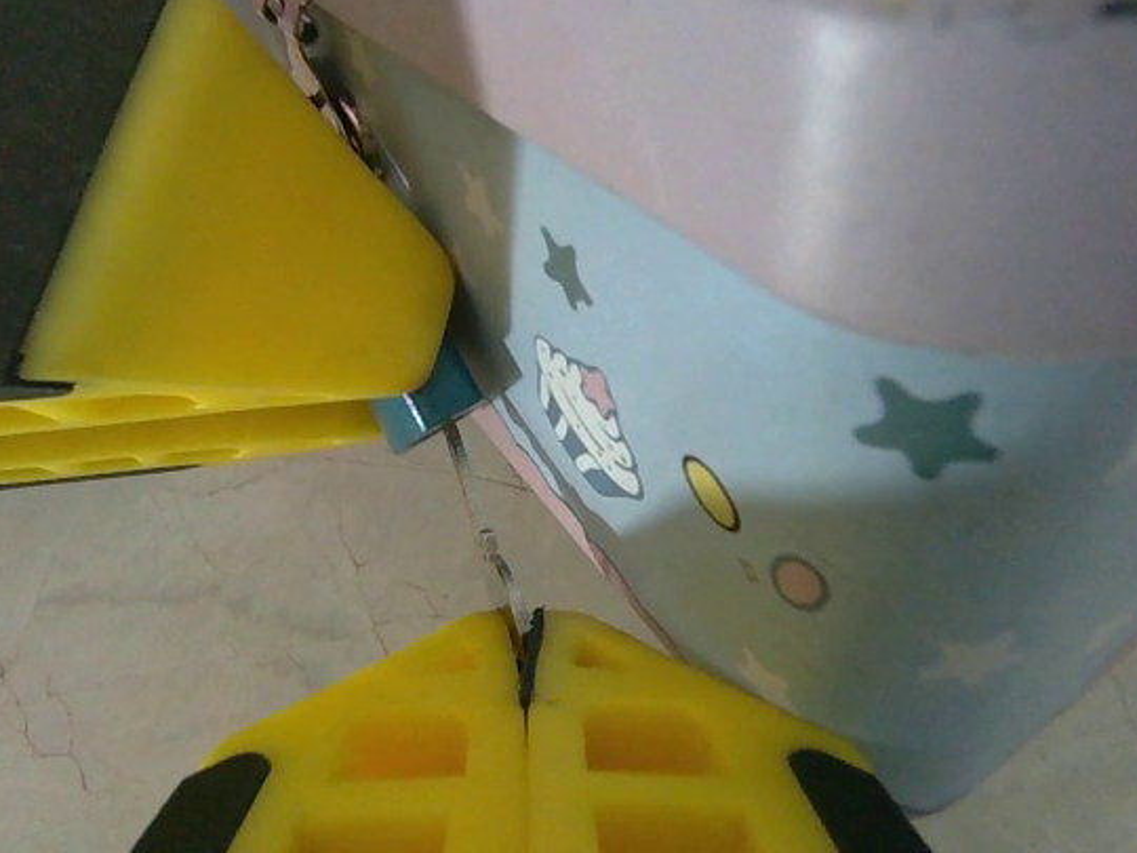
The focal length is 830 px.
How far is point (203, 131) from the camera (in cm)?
6.6
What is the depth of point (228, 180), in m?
0.068
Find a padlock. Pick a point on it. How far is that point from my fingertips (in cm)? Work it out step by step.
Where the fingertips would meet: at (525, 662), depth ~ 9.3 cm
Padlock: at (439, 394), depth ~ 9.2 cm
Ahead = object depth - fingertip depth = 9.2 - 9.3 = -0.1 cm
Right of the fingertips ~ -1.0 cm
Down from the fingertips ~ -3.0 cm
Straight-line distance = sqrt(ahead**2 + right**2 + down**2) = sqrt((-0.1)**2 + (-1.0)**2 + (-3.0)**2) = 3.2 cm
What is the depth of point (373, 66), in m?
0.081
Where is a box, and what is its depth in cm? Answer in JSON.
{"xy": [796, 369], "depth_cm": 4.9}
